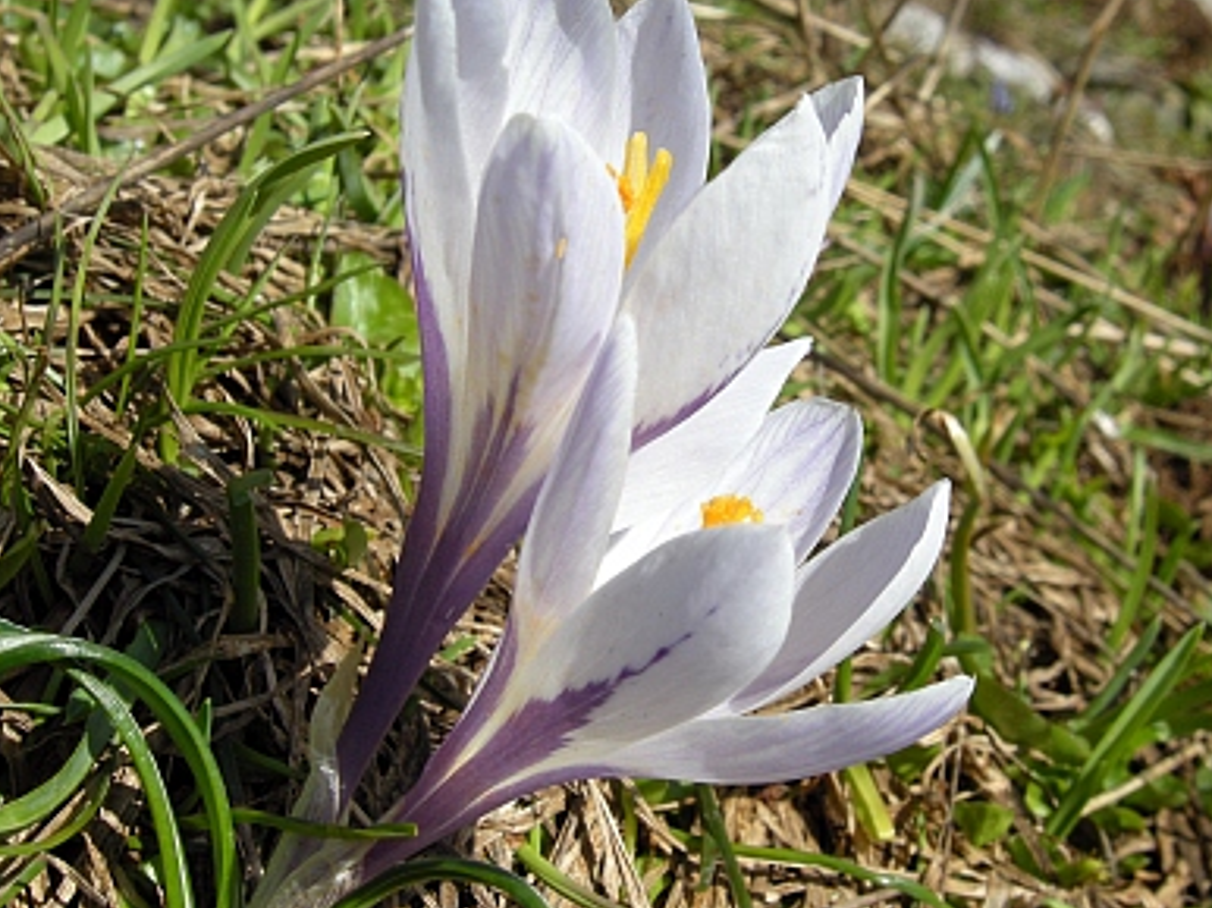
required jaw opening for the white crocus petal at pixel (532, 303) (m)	0.014
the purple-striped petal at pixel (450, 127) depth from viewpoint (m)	0.250
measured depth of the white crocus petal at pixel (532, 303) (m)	0.244
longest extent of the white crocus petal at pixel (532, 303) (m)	0.038
